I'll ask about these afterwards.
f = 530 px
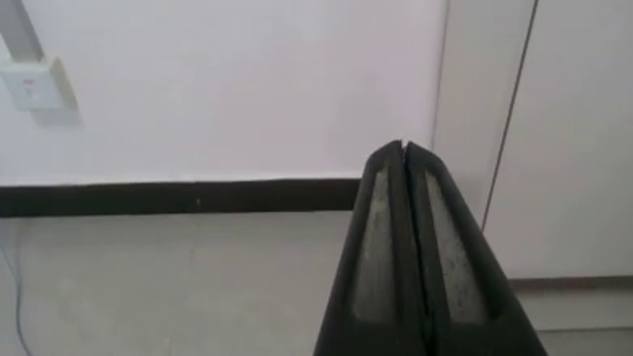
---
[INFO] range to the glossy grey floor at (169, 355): 72.8 centimeters
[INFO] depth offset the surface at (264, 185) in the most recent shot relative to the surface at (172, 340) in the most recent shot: 11.2 centimeters
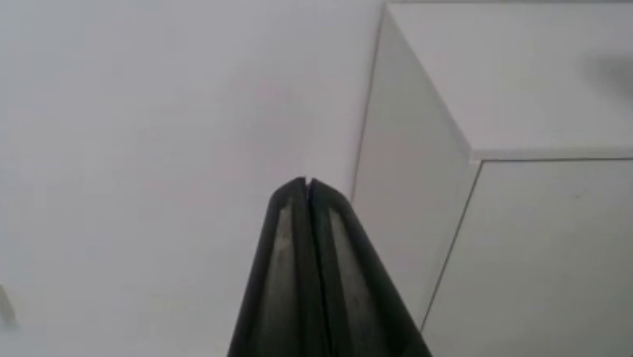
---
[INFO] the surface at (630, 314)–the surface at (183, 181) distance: 50.4 centimeters
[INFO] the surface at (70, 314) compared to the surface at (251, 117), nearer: the surface at (251, 117)
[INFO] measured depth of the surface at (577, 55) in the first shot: 42.4 centimeters
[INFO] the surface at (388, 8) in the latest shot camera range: 54.9 centimeters
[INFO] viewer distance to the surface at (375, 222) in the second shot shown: 59.2 centimeters
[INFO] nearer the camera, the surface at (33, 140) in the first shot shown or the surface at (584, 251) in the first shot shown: the surface at (584, 251) in the first shot shown
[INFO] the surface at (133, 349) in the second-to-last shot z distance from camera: 73.6 centimeters
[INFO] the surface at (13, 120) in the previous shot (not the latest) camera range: 78.1 centimeters
